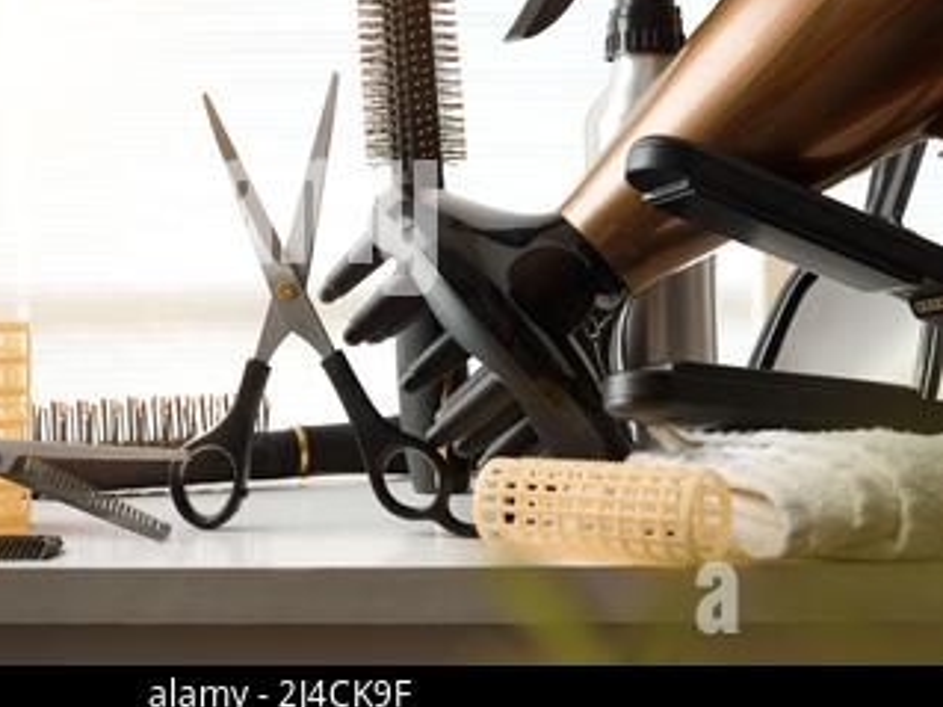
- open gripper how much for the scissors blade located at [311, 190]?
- 0.8 centimeters
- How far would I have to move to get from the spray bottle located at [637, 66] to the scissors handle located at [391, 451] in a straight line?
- 19.1 centimeters
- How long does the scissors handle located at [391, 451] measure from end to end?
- 8.5 centimeters
